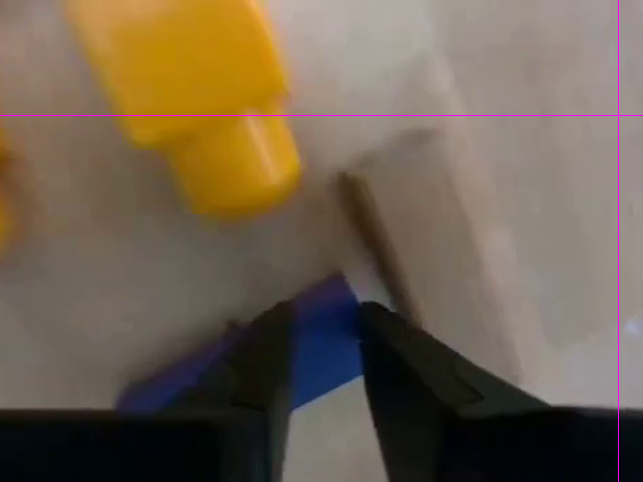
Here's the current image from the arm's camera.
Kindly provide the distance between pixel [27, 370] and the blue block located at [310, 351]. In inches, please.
3.2 inches

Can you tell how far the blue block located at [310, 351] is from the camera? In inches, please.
4.3 inches

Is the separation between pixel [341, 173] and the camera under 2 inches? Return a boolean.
false

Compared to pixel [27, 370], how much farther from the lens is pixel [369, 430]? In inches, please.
0.9 inches

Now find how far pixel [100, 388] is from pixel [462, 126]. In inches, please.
4.9 inches

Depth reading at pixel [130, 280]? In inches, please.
4.5 inches

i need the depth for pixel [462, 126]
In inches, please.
4.6 inches

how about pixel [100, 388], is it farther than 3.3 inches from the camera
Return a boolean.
true

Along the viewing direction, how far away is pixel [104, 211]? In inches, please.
4.2 inches

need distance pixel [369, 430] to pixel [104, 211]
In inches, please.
4.1 inches

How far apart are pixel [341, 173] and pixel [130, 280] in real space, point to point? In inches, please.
2.5 inches

